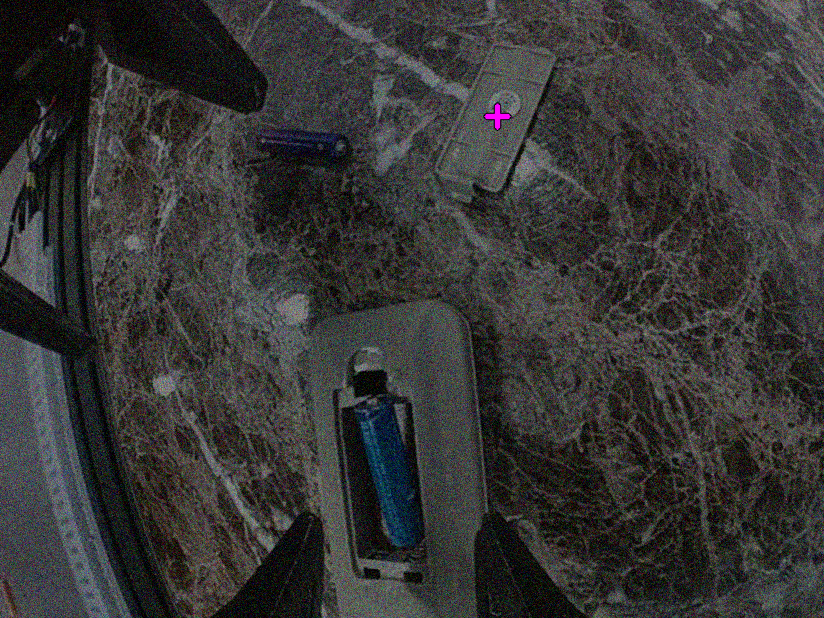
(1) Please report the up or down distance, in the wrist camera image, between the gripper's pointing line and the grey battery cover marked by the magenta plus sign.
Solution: 3.4 inches up
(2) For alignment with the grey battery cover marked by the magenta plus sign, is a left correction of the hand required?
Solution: No
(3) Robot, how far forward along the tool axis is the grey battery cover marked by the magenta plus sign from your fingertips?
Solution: About 3.3 inches
